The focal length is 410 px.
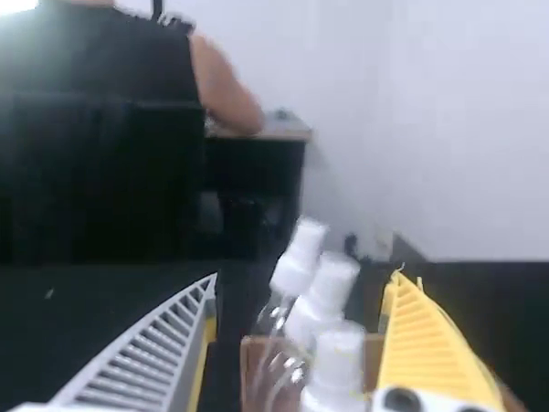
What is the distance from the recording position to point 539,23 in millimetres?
871

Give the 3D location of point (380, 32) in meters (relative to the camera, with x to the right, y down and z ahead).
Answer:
(0.399, -0.655, 1.584)

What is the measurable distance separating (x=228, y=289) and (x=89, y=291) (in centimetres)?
13.7

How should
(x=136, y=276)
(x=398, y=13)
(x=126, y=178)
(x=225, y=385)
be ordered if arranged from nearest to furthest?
(x=225, y=385) < (x=136, y=276) < (x=126, y=178) < (x=398, y=13)

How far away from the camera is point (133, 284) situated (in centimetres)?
42.8

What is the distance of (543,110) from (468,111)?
24.2 centimetres

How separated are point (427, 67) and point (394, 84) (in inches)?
8.24

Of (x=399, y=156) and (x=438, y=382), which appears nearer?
(x=438, y=382)

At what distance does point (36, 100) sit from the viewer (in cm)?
51.5

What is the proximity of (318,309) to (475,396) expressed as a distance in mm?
100

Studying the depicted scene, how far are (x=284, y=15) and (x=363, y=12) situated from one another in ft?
1.06

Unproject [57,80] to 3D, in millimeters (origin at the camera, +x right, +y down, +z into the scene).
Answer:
(-294, -169, 559)

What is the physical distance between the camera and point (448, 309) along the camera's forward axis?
43.5cm

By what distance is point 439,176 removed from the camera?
1.23 metres

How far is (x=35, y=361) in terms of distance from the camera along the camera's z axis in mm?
315

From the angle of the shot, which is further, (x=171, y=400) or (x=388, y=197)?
(x=388, y=197)

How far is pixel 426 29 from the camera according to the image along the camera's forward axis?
1.28 m

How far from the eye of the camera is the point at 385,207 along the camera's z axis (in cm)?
157.4

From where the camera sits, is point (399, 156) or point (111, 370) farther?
point (399, 156)

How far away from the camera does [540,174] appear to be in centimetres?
88.1

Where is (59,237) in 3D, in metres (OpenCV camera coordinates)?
(-0.295, 0.043, 0.568)

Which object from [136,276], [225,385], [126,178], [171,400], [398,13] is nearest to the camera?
[171,400]

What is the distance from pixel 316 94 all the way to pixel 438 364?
181.1 centimetres
